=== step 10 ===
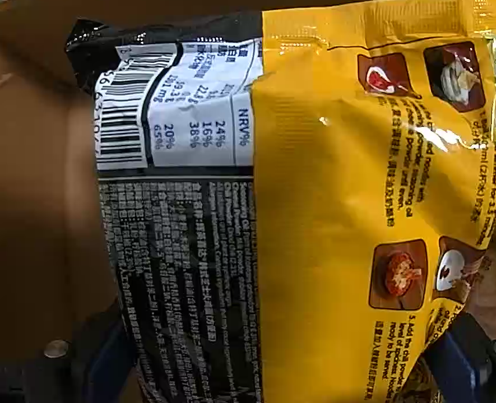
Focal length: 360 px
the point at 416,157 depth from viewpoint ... 6.4 centimetres
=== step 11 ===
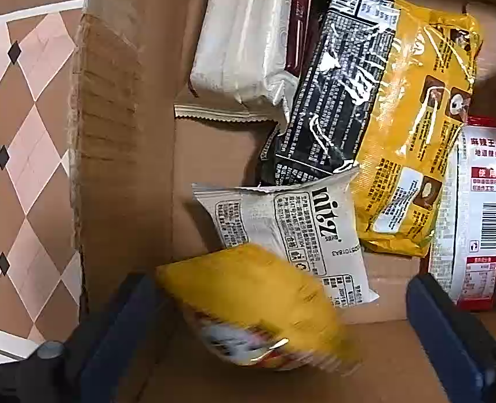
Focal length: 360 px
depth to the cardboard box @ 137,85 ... 15.1 centimetres
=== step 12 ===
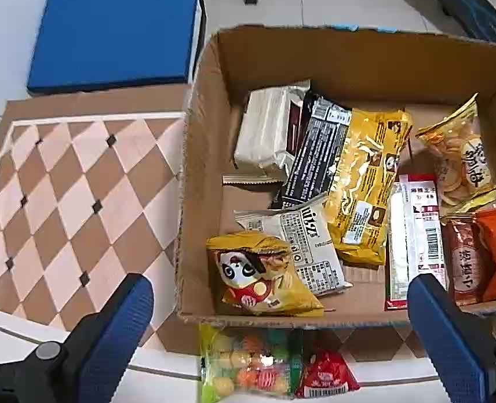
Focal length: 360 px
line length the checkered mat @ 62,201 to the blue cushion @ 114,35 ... 54.9 centimetres
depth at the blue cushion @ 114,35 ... 75.2 centimetres
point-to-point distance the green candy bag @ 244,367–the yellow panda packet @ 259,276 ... 9.2 centimetres
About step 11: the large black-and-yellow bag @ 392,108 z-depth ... 17.1 centimetres
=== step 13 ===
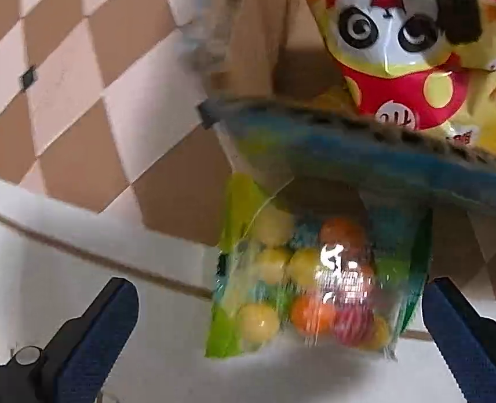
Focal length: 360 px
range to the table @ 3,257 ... 16.6 centimetres
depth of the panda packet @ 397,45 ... 7.9 centimetres
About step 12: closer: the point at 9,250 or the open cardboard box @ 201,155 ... The open cardboard box @ 201,155
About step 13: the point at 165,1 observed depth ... 16.3 centimetres
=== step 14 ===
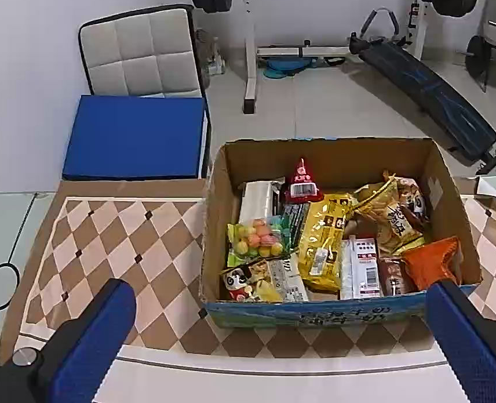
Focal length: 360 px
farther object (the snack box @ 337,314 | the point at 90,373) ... The snack box @ 337,314
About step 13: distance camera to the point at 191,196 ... 15.8 centimetres
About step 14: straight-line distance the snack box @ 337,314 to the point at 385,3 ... 200.3 centimetres
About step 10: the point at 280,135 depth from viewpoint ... 6.5 centimetres
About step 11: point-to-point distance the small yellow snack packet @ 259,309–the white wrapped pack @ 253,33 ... 12.9 centimetres
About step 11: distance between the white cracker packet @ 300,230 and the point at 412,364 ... 9.3 centimetres
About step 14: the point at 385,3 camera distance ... 175.3 centimetres
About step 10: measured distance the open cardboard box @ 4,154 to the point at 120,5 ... 8.8 centimetres
